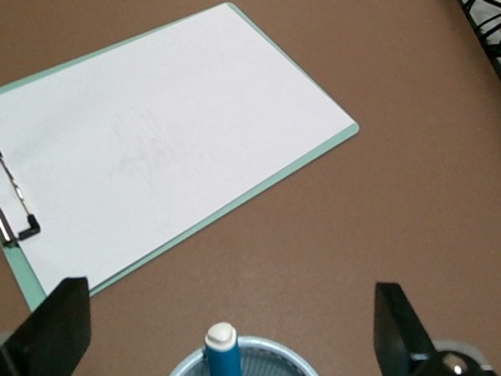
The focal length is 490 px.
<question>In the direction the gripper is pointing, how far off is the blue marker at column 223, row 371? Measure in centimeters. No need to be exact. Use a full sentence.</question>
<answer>The approach-axis offset between the TCP and the blue marker at column 223, row 371 is 5 cm.</answer>
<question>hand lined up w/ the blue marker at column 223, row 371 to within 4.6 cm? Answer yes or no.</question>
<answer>No.</answer>
